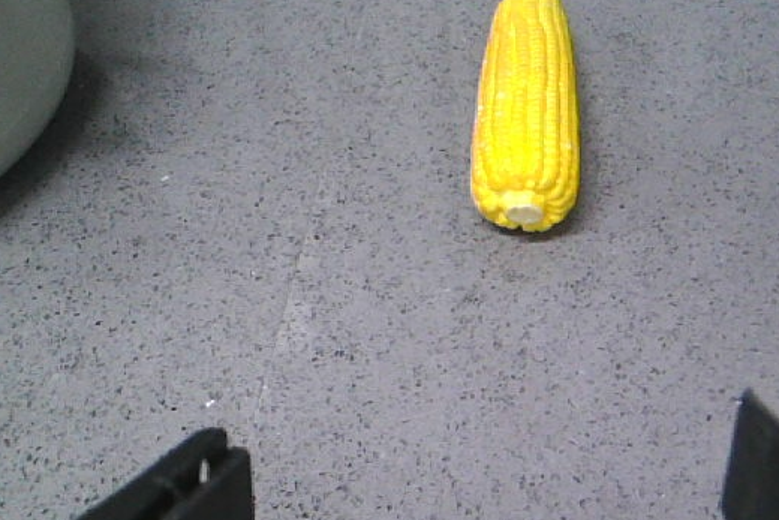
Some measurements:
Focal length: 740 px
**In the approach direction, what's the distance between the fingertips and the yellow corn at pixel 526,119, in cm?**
24.9

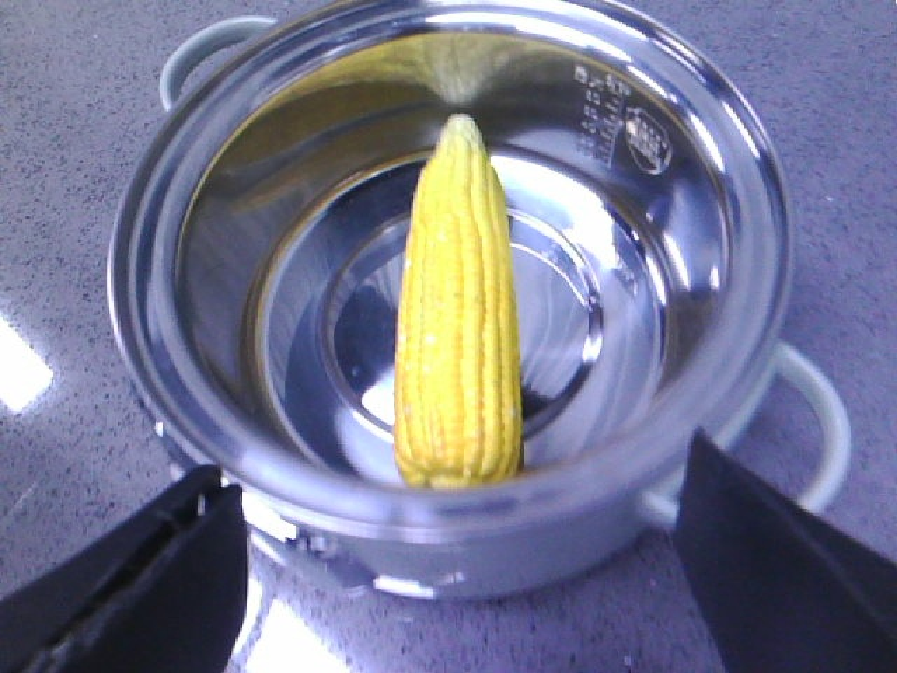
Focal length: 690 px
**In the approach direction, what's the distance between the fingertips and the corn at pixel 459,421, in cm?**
12.3

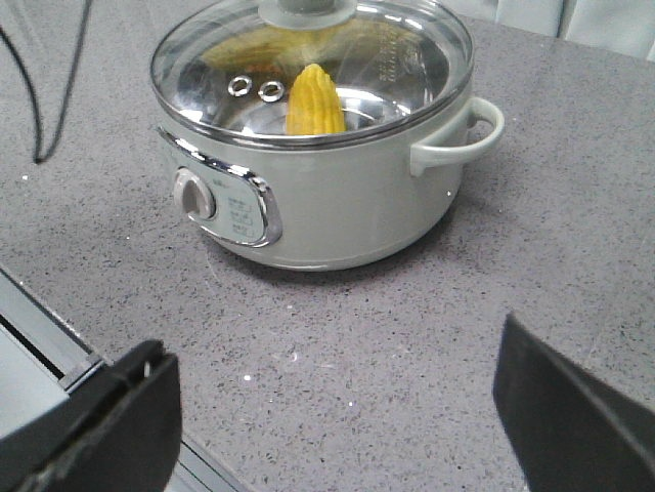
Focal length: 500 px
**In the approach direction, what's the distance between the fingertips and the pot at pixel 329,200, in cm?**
21.8

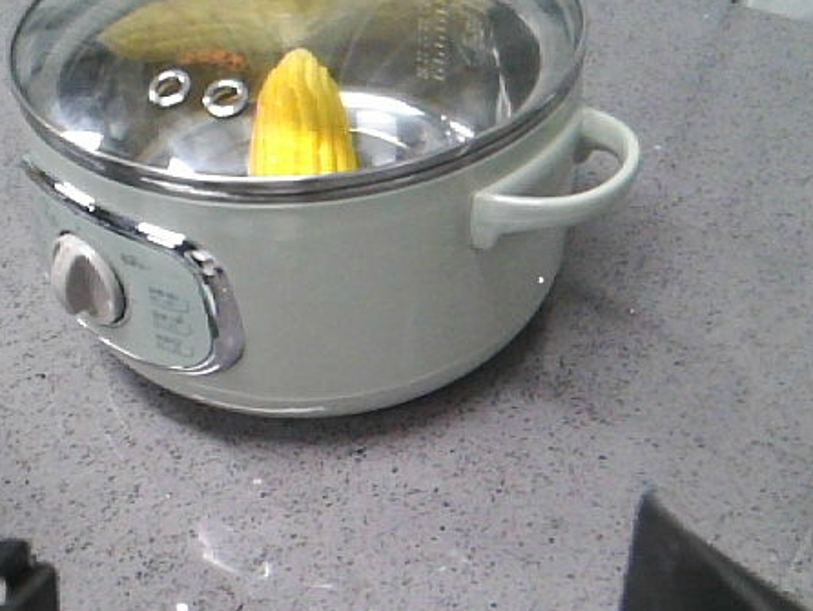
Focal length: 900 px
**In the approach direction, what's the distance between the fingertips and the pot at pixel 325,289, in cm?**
21.7

